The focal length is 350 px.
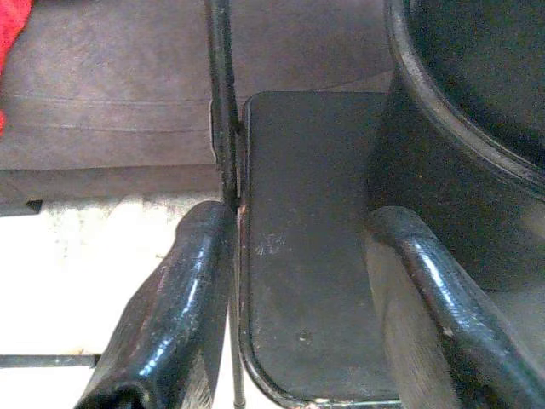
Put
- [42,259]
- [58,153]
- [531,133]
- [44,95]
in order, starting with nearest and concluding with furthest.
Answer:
[531,133] < [44,95] < [58,153] < [42,259]

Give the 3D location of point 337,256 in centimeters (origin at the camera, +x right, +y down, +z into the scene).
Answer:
(6.0, 5.4, 34.6)

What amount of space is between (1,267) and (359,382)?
81.4 cm

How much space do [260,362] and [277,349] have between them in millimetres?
18

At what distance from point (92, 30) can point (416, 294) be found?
1.727 ft

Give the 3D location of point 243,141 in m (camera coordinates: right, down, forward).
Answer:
(-0.042, -0.077, 0.436)

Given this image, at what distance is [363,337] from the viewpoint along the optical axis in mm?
307

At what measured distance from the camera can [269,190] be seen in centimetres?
38.8

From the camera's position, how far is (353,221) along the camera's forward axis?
36.8 cm

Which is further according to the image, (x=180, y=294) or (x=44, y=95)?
(x=44, y=95)

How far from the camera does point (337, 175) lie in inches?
15.76

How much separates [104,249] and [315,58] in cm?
61.3

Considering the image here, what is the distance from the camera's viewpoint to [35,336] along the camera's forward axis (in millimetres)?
686

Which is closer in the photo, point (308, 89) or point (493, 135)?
point (493, 135)

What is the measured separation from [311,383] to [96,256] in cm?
64.7

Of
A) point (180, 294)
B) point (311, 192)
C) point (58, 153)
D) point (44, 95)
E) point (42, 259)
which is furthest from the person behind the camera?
point (42, 259)

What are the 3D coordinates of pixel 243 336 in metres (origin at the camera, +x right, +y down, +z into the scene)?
(-0.030, 0.119, 0.309)

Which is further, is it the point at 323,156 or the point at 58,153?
the point at 58,153

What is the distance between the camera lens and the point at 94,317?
709 millimetres

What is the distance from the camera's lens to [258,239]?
354 millimetres

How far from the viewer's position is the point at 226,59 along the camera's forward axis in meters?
0.328

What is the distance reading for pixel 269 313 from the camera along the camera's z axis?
1.037ft

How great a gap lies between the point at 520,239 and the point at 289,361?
0.200m
